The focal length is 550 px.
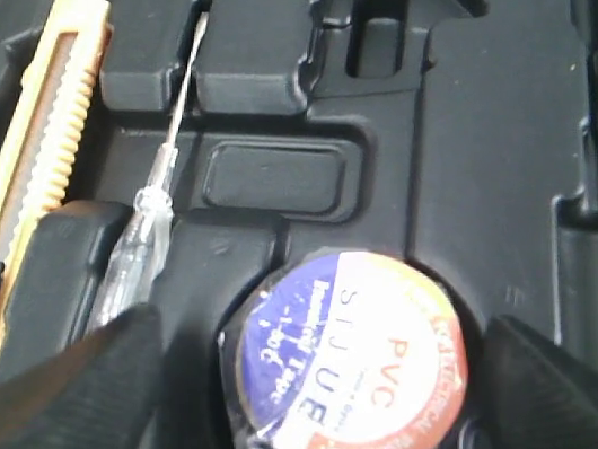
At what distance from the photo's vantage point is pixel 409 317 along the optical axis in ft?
0.394

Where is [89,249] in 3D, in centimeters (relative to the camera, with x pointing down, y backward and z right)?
(0.7, -14.9, -5.5)

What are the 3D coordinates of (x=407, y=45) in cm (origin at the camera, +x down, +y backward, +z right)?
(-5.5, -17.1, 3.4)

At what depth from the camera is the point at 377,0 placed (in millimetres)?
185

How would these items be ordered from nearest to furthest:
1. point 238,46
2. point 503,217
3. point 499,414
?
point 499,414 < point 503,217 < point 238,46

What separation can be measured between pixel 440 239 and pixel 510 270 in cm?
1.8

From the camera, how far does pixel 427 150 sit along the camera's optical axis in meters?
0.151

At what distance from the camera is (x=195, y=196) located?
16.7 cm

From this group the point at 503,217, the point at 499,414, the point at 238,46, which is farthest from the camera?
the point at 238,46

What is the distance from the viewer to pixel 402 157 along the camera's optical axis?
6.10 inches

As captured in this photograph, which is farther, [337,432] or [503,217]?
[503,217]

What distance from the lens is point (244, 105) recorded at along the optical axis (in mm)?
169

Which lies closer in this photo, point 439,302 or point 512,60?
point 439,302

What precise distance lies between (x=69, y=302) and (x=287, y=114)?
3.13 inches

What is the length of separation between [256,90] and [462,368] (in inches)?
3.85

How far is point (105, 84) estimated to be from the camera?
0.177 metres

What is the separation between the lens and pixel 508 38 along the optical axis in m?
0.159

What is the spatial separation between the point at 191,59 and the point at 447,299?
109mm

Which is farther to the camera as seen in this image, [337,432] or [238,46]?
[238,46]

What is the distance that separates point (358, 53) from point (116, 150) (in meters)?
0.085

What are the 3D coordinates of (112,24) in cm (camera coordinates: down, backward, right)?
(-6.7, -18.6, -6.2)

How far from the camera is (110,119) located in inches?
7.25

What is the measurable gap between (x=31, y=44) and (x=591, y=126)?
17.8 cm
